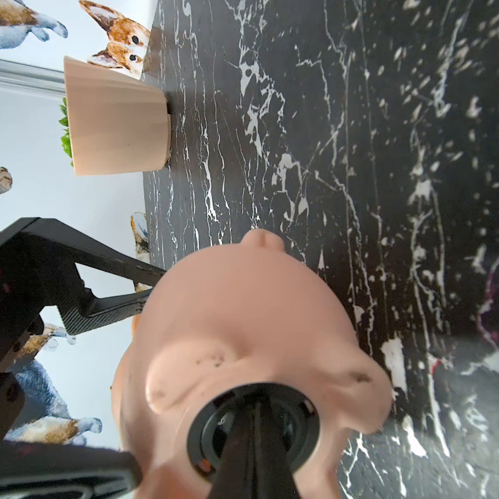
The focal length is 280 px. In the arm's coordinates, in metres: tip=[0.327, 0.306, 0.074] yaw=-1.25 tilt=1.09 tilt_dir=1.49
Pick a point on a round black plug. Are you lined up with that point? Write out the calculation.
Round black plug: at (207, 428)
Going straight down, the gripper lands at: (259, 412)
Offset right in the picture ≈ 0.005 m (measured in the arm's xy plane; from this camera angle, the point appears left of the landing spot)
Offset up in the picture ≈ 0.005 m (measured in the arm's xy plane; from this camera angle, the point appears below the landing spot)
Picture right, in the arm's axes = (cos(yaw), sin(yaw)) = (cos(-1.25), sin(-1.25)) = (0.315, -0.949)
Picture up, in the arm's axes = (-sin(yaw), cos(yaw)) = (0.949, 0.315)
Move = offset right × picture right + offset up × picture up = 0.005 × (0.315, -0.949) + 0.005 × (0.949, 0.315) = (0.006, -0.003) m
Goal = tip + move = (0.327, 0.306) + (0.006, -0.003) = (0.333, 0.303) m
Length of the move = √(0.006² + (-0.003)²) = 0.007 m
Lined up (within 0.02 m)? 0.007 < 0.02, so yes
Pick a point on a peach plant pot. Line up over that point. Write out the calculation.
Peach plant pot: at (117, 119)
Going straight down, the gripper lands at: (259, 412)
Offset right in the picture ≈ -0.322 m
Offset up in the picture ≈ 0.173 m
Picture right, in the arm's axes = (cos(yaw), sin(yaw)) = (cos(-1.25), sin(-1.25)) = (0.315, -0.949)
Picture up, in the arm's axes = (-sin(yaw), cos(yaw)) = (0.949, 0.315)
Move = offset right × picture right + offset up × picture up = -0.322 × (0.315, -0.949) + 0.173 × (0.949, 0.315) = (0.063, 0.360) m
Goal = tip + move = (0.327, 0.306) + (0.063, 0.360) = (0.390, 0.666) m
Length of the move = √(0.063² + 0.360²) = 0.365 m
Lined up to begin with (within 0.02 m)? 0.365 ≥ 0.02, so no
